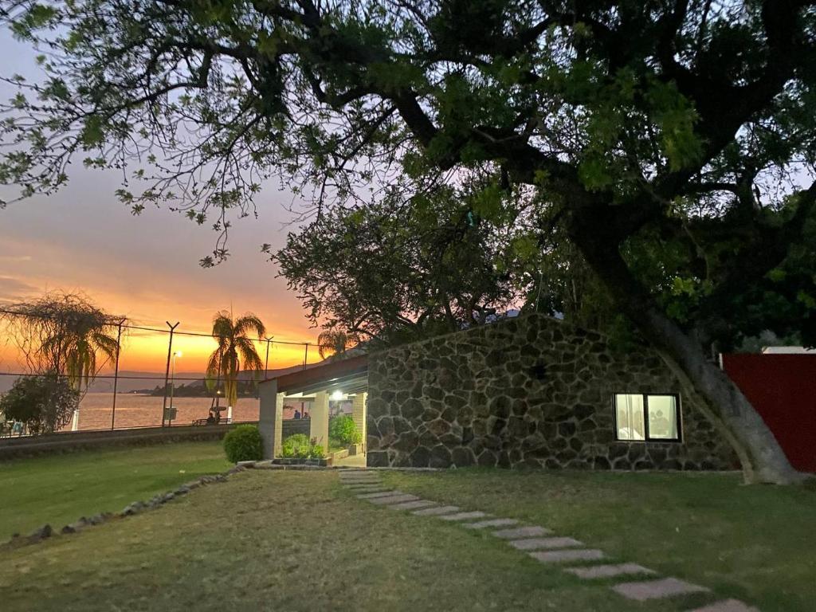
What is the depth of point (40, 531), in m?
7.055
